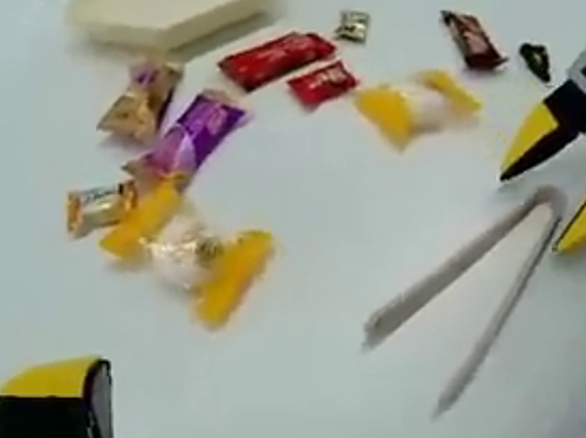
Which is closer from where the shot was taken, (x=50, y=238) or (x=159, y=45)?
(x=50, y=238)

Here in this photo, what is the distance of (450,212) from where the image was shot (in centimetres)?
23.9

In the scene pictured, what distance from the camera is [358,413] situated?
0.180 m

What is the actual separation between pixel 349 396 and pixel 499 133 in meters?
0.197

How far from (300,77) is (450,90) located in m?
0.104

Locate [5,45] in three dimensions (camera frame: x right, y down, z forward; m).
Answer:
(-0.302, -0.160, 0.371)

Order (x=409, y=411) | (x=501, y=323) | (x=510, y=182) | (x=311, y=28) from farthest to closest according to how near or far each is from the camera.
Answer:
(x=311, y=28) > (x=510, y=182) > (x=501, y=323) > (x=409, y=411)

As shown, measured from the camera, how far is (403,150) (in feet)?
0.881

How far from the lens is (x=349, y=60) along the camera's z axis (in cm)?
32.7

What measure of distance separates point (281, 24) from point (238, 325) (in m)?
0.267

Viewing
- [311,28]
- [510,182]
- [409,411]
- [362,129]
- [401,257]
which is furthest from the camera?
[311,28]

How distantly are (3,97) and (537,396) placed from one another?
42.3cm

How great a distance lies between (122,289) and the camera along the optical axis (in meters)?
0.218

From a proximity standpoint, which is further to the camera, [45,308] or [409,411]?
[45,308]

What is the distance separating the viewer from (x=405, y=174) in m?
0.258

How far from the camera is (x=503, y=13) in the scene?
1.247 ft

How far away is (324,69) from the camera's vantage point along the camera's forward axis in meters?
0.299

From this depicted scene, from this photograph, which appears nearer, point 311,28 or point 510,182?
point 510,182

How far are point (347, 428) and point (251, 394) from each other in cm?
4.3

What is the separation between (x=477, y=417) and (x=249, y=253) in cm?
13.0

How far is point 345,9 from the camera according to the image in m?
0.379

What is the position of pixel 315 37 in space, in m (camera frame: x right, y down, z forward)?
(0.016, -0.141, 0.332)

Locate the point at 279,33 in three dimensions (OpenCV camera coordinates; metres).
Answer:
(-0.014, -0.153, 0.354)
